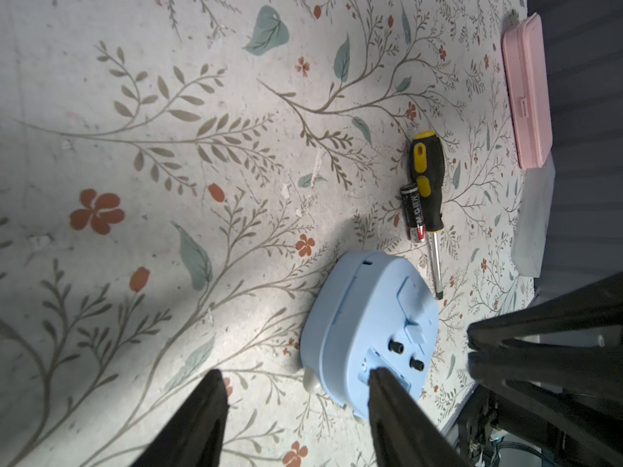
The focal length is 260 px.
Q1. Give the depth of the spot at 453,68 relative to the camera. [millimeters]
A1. 290

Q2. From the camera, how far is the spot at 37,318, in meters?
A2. 0.083

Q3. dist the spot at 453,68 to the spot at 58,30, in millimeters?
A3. 329

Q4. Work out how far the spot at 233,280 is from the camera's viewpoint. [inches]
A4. 5.1

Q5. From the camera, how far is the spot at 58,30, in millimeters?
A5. 85

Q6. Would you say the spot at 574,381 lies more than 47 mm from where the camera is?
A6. Yes.

